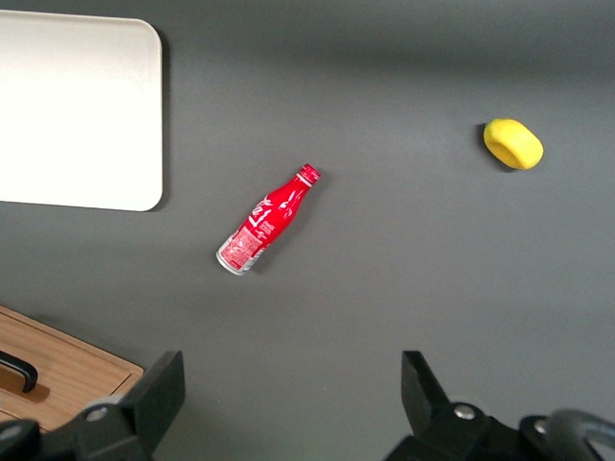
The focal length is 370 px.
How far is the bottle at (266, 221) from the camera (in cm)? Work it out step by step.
True size ≈ 18.7 cm
Edges: (226, 268), (313, 168)
Size in the image = √((313 - 226)² + (268 - 168)²) = 133 px
Distance = focal length · true size / size in the image = 370 · 18.7 / 133 = 52.0 cm
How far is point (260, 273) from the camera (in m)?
0.578
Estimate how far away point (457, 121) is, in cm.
53.0
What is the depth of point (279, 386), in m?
0.612
